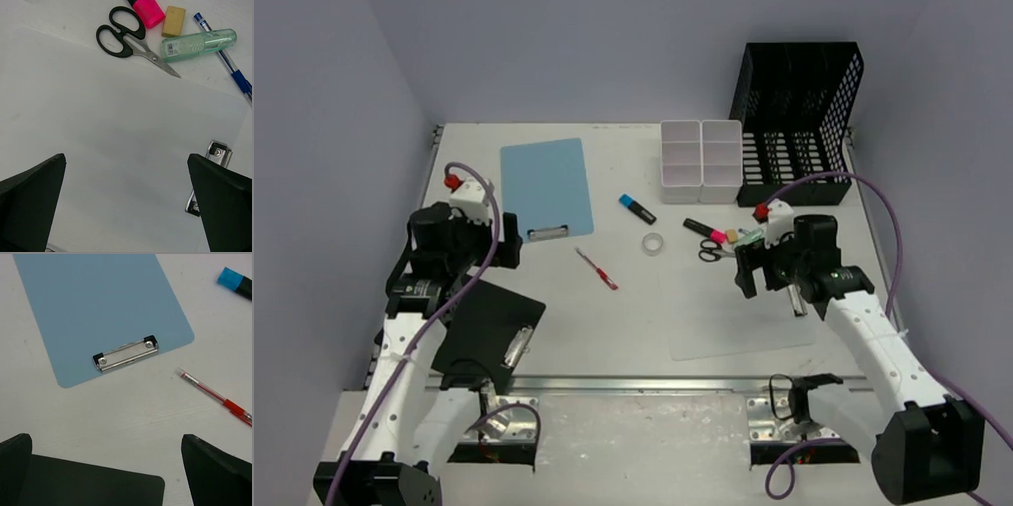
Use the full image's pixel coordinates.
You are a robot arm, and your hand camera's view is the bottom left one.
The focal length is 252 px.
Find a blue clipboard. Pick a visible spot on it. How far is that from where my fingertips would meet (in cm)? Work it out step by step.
Where the fingertips would meet: at (105, 438), depth ~ 14.9 cm
Blue clipboard: at (101, 312), depth ~ 38.6 cm
Ahead = object depth - fingertip depth = 38.6 - 14.9 = 23.7 cm
Right of the fingertips ~ -1.6 cm
Down from the fingertips ~ -16.9 cm
Straight-line distance = sqrt(ahead**2 + right**2 + down**2) = sqrt(23.7**2 + (-1.6)**2 + (-16.9)**2) = 29.2 cm
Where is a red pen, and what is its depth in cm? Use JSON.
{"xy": [221, 399], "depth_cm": 35.7}
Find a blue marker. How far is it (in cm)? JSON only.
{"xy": [250, 290], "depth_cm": 37.9}
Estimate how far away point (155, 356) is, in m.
0.373
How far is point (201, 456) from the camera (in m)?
0.117
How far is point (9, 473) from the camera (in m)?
0.120
